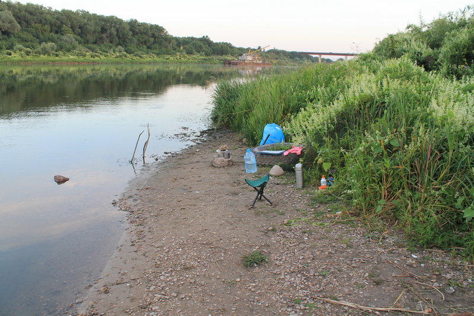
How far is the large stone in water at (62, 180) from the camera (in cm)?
794.9
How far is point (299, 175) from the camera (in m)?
6.246
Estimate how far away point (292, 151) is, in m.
7.059
